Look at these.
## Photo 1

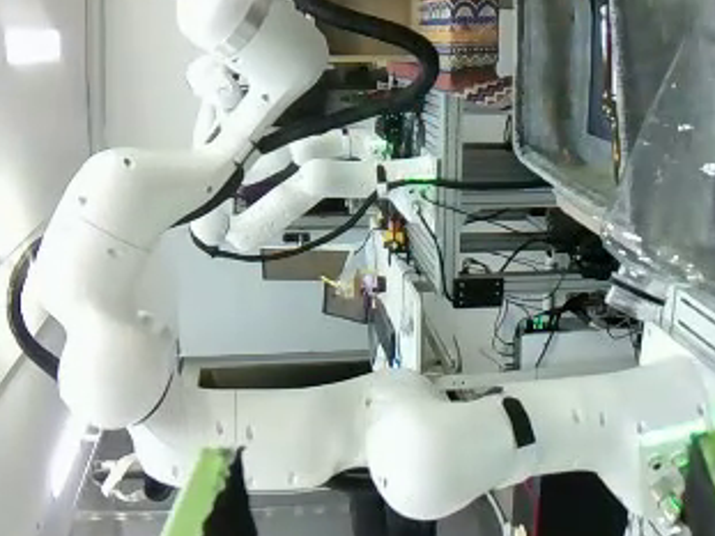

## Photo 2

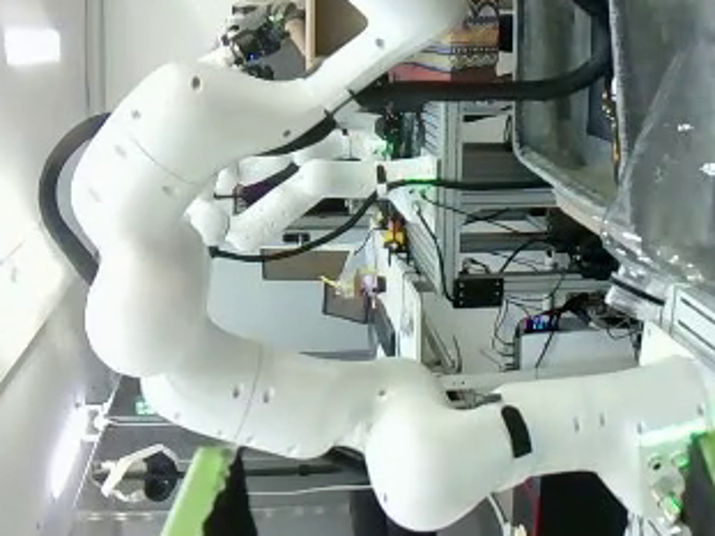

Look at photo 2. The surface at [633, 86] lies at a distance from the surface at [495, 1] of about 1.55 metres.
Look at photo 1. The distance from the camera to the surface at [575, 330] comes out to 2.41 metres.
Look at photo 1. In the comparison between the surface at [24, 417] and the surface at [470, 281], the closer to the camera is the surface at [470, 281].
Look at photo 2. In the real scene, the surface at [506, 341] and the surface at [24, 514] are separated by 2.66 metres, point to point.
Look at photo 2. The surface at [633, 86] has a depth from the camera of 0.56 metres.
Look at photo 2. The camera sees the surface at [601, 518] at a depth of 2.14 metres.
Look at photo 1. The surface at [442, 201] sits 2.26 metres from the camera.
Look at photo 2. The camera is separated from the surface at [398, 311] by 2.68 metres.
